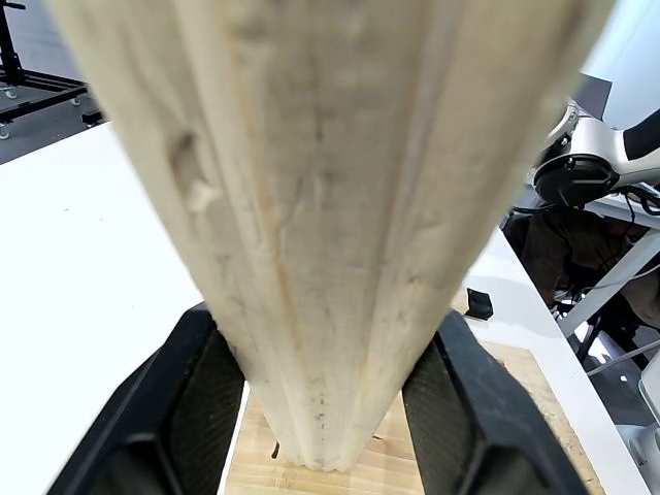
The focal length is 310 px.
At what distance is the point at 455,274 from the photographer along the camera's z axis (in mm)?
54

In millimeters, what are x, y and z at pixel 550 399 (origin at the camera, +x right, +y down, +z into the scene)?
(212, 124, 301)

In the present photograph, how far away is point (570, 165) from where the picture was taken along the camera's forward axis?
1.135 ft

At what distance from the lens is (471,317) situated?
0.36m

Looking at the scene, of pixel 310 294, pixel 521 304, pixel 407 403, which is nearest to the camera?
pixel 310 294

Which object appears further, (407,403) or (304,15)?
(407,403)

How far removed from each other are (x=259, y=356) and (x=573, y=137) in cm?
42.8

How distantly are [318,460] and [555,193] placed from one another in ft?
1.31

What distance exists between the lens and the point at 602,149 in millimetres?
337

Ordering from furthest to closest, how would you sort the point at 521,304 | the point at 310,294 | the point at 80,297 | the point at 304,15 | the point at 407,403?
1. the point at 521,304
2. the point at 80,297
3. the point at 407,403
4. the point at 310,294
5. the point at 304,15

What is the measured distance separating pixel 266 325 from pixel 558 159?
417 mm

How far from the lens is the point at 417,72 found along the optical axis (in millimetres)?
38

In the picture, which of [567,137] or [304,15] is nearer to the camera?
[304,15]

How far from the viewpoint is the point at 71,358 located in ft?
0.79

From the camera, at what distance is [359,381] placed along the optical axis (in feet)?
0.24

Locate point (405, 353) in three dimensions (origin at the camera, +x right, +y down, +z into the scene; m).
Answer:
(0.016, 0.018, 0.067)

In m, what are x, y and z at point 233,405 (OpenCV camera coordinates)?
(-0.025, 0.036, 0.083)

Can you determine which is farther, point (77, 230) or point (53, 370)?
point (77, 230)

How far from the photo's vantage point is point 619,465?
266 millimetres

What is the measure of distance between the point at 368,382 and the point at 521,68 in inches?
2.53

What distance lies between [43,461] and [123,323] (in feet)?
0.37

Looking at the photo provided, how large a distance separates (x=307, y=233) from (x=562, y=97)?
0.04m

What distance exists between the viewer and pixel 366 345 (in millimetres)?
65
